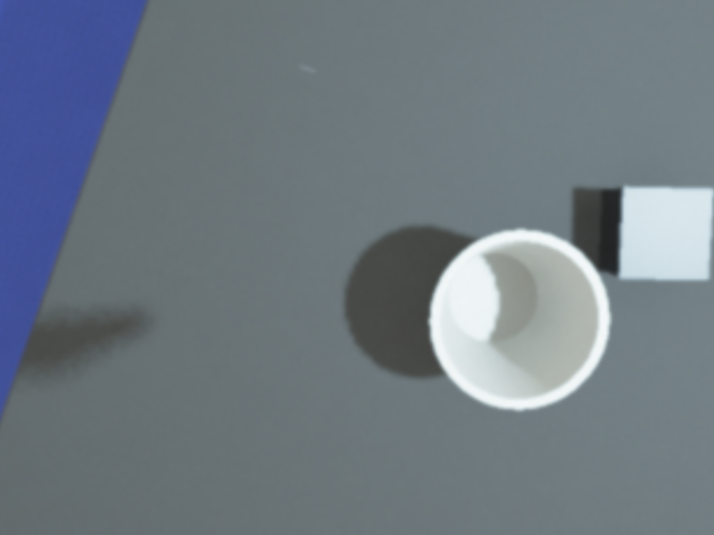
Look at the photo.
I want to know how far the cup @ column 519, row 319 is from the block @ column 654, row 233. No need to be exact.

8cm

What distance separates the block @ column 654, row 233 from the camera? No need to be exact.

39cm

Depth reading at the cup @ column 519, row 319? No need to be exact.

43cm

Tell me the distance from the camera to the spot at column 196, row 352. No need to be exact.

44cm

